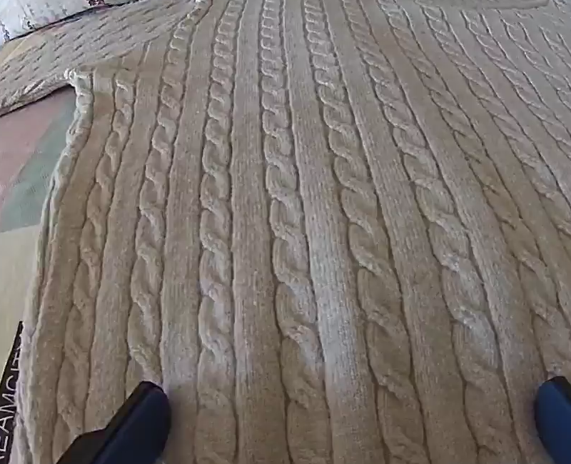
closer to viewer the point at (206, 132) vs the point at (135, 4): The point at (206, 132)
farther from viewpoint the point at (369, 178) vs the point at (102, 9): The point at (102, 9)
spatial distance the point at (206, 132) to the point at (195, 285): 66 millimeters
depth of the point at (442, 325): 101 millimeters
the point at (195, 285) depth estimate: 116 millimeters
the point at (61, 18) range from camera: 299 millimeters
